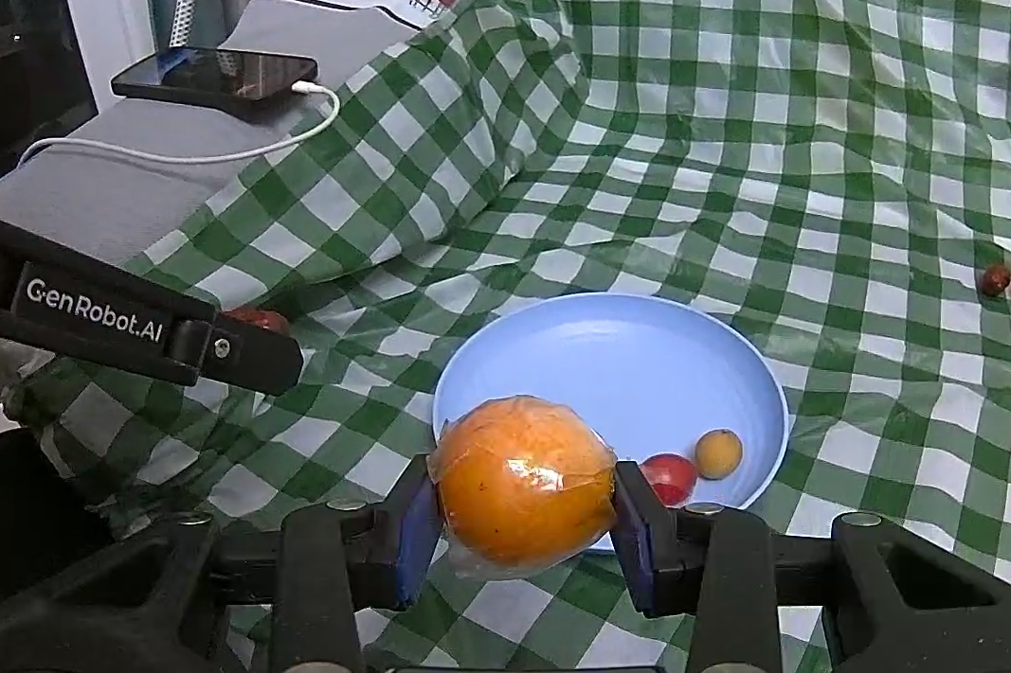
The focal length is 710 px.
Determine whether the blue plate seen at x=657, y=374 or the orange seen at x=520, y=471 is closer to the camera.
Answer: The orange is closer.
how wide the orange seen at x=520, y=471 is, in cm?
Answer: Maybe 3.2 centimeters.
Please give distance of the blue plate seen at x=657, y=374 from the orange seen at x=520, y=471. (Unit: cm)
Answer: 32.0 centimeters
